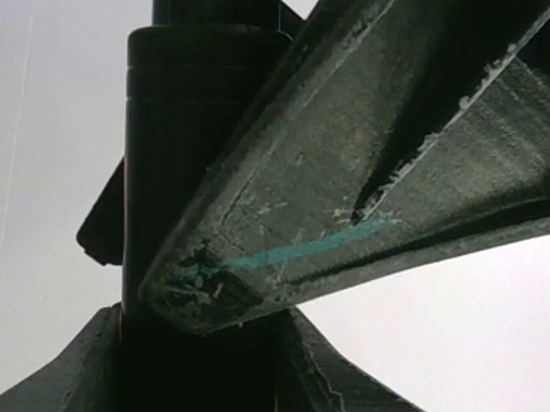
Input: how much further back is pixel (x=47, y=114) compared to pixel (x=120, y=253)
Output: about 57.4 centimetres
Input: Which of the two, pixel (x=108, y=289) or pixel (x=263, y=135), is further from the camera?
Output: pixel (x=108, y=289)
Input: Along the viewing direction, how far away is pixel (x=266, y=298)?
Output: about 10.7 centimetres
